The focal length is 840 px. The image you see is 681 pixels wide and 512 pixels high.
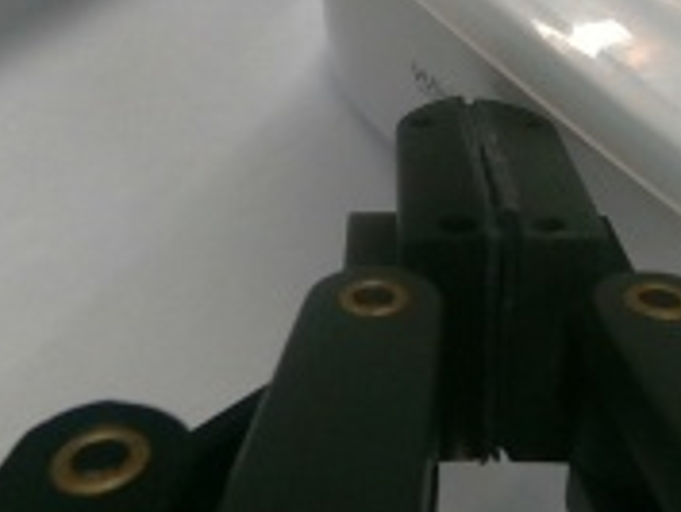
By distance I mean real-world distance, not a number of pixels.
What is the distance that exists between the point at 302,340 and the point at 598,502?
0.105 ft

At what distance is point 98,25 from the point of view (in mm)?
164

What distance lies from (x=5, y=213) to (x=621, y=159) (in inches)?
4.15

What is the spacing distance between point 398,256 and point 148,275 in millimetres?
69

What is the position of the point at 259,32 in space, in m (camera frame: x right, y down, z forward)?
(-0.015, -0.044, 0.162)

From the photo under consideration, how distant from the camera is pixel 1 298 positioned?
14.4cm

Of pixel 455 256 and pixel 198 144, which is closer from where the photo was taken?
pixel 455 256

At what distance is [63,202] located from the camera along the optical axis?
0.494 feet

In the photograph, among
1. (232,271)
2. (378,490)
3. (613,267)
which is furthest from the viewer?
(232,271)

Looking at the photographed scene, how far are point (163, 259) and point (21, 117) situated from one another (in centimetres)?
4.0

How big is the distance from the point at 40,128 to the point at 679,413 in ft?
0.42

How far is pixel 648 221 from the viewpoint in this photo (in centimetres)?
12.3

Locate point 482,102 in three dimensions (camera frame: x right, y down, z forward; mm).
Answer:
(21, -23, 121)

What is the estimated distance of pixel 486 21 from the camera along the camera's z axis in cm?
10.1

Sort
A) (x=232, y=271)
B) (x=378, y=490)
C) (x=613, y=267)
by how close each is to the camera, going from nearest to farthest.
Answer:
(x=378, y=490), (x=613, y=267), (x=232, y=271)

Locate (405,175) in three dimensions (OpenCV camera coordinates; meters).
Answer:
(0.008, -0.010, 0.098)

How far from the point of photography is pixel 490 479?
0.426 feet

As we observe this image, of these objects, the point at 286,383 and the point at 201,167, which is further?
the point at 201,167

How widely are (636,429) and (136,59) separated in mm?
124

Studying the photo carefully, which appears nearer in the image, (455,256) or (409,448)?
(409,448)

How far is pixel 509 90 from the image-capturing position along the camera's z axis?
115mm

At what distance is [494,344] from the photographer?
8.5 cm

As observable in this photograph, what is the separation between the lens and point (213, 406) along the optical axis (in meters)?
0.14
